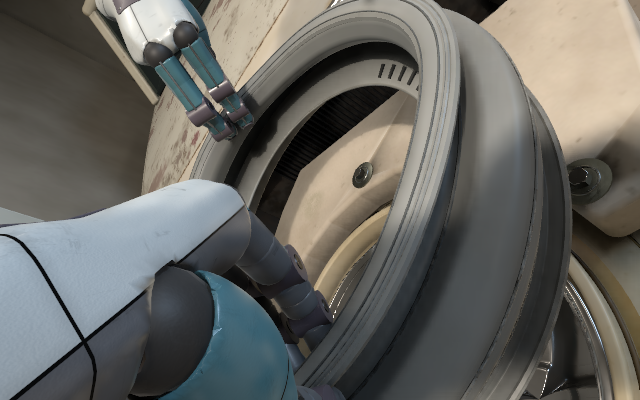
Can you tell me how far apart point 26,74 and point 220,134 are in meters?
4.217

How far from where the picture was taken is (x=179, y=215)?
0.110 metres

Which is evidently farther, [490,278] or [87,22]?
[87,22]

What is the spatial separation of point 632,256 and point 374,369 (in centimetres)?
24.2

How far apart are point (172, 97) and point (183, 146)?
586mm

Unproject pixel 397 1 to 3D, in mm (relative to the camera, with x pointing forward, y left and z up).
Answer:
(278, -55, 141)

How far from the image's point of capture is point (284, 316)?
22.5cm

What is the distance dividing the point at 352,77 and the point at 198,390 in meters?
0.351

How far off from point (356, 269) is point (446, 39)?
0.369 meters

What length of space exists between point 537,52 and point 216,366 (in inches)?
16.11

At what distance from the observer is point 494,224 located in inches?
7.31

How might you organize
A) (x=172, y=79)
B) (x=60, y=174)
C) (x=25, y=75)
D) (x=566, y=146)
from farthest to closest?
(x=25, y=75) > (x=60, y=174) > (x=172, y=79) > (x=566, y=146)

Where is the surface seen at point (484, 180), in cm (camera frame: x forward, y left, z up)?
(19.5, -8.2, 1.0)

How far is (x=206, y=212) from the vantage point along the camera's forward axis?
0.402 feet

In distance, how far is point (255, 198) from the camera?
0.533 meters

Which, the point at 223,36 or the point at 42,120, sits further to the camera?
the point at 42,120

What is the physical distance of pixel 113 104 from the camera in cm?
412.7

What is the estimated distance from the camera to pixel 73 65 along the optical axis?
4253 mm

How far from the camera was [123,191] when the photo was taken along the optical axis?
3.126 m

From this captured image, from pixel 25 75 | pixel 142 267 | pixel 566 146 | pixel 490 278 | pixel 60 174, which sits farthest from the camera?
pixel 25 75

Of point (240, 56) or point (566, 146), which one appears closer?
point (566, 146)

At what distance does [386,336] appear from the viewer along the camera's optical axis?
0.660 feet

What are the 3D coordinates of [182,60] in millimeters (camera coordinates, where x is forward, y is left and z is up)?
(1981, 697, 708)
